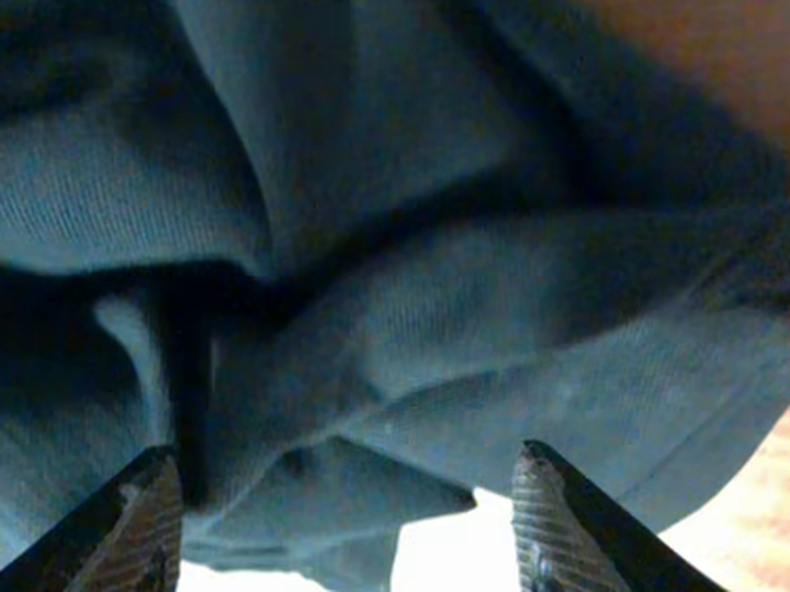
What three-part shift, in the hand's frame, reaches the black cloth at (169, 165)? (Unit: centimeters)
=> 3.2 cm left, 3.3 cm up and 4.7 cm forward to get there.
